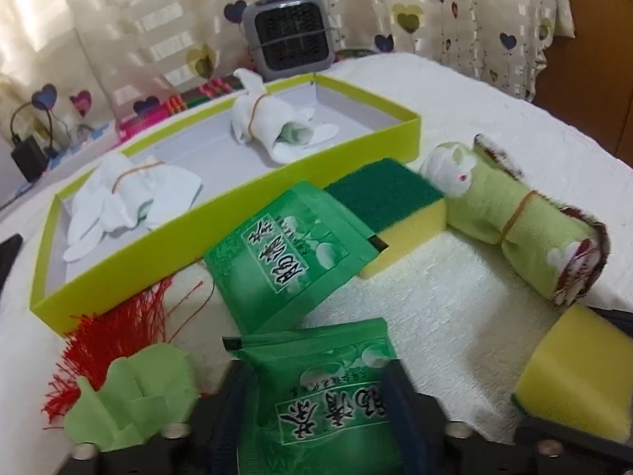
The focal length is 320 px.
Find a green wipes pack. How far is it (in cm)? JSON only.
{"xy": [305, 245], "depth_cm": 14.4}
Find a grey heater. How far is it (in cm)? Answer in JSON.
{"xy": [287, 27], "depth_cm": 33.8}
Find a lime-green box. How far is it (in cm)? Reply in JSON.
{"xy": [203, 140], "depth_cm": 26.0}
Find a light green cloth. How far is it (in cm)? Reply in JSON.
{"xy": [554, 245], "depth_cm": 11.1}
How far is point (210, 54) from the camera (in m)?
0.422
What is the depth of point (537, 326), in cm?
12.7
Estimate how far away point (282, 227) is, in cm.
15.4
